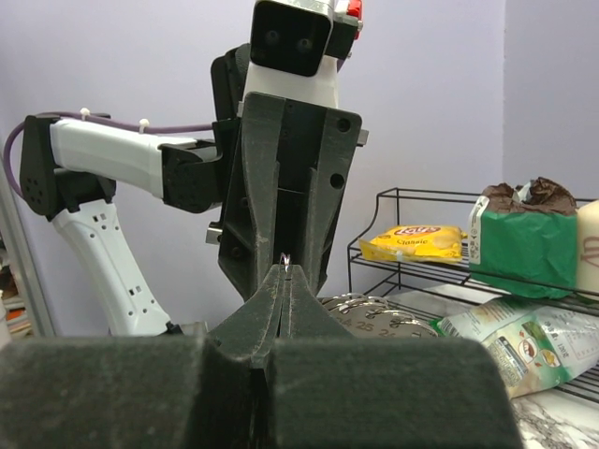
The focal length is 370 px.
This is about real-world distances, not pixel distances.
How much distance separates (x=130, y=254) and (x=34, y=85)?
39.3 cm

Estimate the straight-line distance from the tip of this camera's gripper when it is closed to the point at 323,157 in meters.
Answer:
0.08

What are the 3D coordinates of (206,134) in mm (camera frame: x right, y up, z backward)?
(-182, 176, -698)

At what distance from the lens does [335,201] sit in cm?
19.4

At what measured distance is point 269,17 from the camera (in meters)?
0.19

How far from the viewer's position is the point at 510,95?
819 mm

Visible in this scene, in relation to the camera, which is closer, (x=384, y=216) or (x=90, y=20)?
(x=90, y=20)

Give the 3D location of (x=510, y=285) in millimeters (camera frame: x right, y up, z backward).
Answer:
(297, -84, -519)

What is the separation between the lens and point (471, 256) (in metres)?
0.56

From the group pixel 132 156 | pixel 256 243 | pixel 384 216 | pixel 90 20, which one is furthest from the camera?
pixel 384 216

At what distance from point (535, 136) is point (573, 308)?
43.3 centimetres

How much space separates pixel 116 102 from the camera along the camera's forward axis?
0.66m

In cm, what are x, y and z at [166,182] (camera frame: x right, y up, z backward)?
(-13.1, 4.2, -35.3)

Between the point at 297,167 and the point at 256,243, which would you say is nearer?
the point at 256,243

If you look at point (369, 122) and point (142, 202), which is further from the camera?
point (369, 122)

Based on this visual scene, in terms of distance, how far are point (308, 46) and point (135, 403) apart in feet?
0.68

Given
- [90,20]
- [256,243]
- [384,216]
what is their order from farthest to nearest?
[384,216] > [90,20] > [256,243]

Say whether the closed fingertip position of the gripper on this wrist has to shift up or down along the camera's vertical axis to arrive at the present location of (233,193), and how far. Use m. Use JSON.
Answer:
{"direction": "up", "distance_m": 0.040}

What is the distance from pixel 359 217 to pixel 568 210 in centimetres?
40.9

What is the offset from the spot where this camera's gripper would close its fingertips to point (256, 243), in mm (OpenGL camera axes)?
(-15, 12, -25)

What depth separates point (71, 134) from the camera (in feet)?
1.32

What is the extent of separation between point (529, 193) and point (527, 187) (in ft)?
0.05

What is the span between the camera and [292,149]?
209 mm

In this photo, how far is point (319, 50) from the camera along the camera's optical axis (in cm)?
20.4

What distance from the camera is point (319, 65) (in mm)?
214

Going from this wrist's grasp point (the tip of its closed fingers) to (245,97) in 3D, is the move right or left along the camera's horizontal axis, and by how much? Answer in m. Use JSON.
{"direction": "left", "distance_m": 0.024}

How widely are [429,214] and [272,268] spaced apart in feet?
2.58
